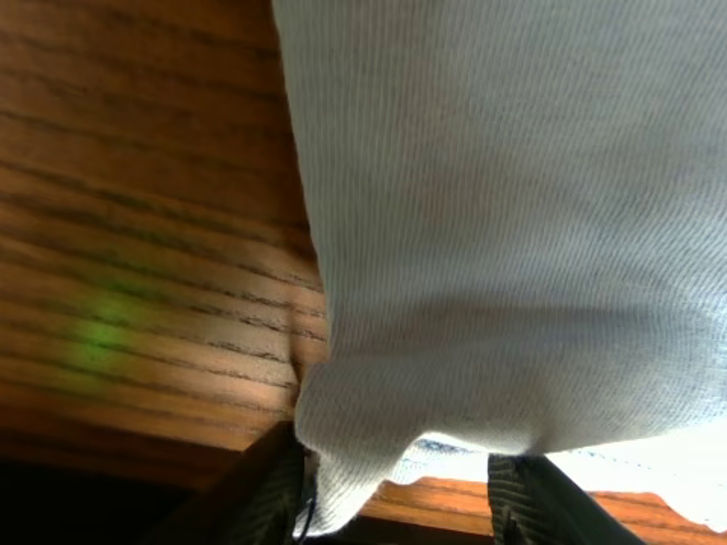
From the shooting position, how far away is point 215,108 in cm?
6.4

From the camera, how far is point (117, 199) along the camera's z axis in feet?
0.240

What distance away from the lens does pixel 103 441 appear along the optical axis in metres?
0.114

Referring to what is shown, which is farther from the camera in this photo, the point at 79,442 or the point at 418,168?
the point at 79,442

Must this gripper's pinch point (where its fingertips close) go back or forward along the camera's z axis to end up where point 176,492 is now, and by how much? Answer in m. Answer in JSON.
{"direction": "forward", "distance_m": 0.032}

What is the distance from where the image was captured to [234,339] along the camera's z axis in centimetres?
9.0

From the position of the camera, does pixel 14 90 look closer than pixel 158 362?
Yes

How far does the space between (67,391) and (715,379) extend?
0.123 m

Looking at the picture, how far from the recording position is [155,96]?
0.063 m

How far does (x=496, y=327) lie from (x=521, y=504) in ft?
0.088

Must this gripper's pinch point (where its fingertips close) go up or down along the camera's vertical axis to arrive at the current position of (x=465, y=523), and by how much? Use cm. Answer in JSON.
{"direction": "down", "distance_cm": 3.5}

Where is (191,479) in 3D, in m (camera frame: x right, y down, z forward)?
(-0.042, 0.050, 0.123)

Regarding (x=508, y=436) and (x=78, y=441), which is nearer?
(x=508, y=436)

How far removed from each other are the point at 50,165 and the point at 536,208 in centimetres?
6.7

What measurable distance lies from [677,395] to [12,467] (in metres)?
0.146

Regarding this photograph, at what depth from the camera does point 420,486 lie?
0.122 m

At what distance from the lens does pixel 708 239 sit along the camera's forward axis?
0.067 m

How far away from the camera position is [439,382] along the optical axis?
8.1 centimetres

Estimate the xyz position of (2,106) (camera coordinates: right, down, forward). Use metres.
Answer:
(-0.046, -0.021, 0.065)

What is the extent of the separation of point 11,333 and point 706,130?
0.116m

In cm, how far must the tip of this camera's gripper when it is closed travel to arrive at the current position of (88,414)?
6.5

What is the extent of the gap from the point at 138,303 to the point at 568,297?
71 mm

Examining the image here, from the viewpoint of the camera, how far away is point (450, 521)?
0.132m

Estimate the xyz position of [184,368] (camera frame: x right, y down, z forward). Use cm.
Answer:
(-3.4, 1.8, 9.6)

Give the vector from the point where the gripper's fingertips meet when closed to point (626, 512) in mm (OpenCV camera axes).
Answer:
(64, 31, 31)
